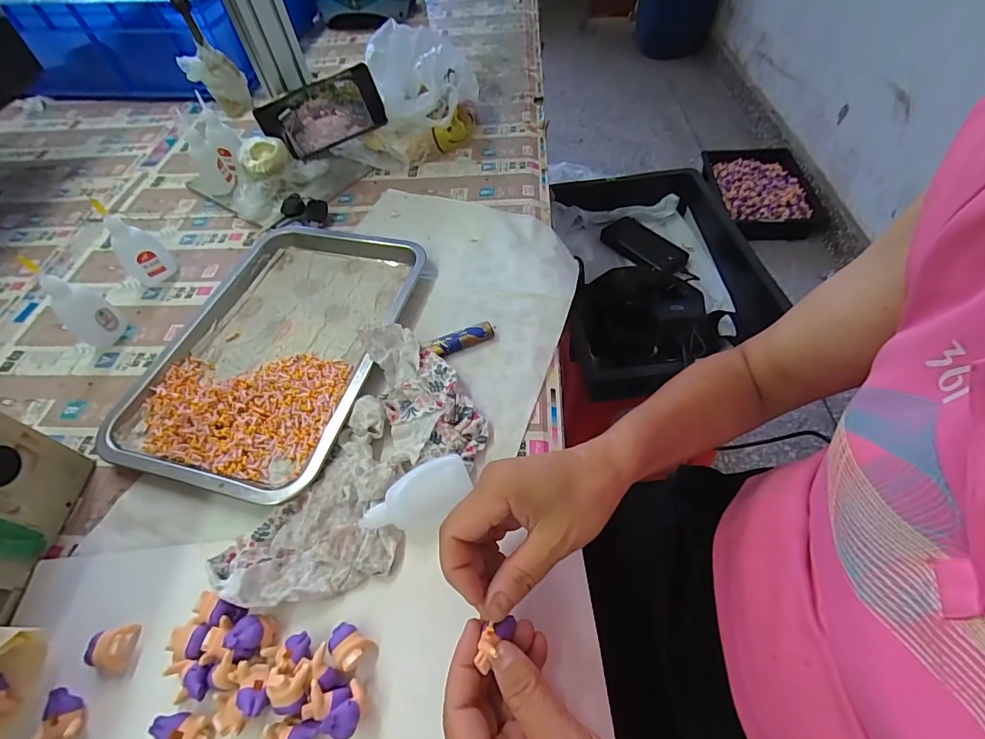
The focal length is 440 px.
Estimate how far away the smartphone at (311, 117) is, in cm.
61.4
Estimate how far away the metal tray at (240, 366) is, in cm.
44.7
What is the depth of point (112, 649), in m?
0.29
